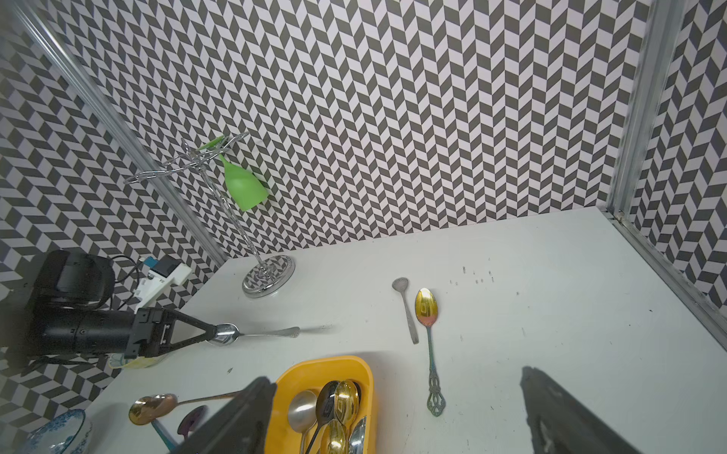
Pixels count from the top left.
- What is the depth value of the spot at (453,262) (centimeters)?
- 57.3 centimeters
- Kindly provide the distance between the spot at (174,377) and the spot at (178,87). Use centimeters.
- 60.1 centimeters
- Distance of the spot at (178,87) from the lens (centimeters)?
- 59.5 centimeters
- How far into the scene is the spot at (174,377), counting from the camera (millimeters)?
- 508 millimeters
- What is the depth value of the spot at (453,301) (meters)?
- 0.490 meters
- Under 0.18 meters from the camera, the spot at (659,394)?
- no
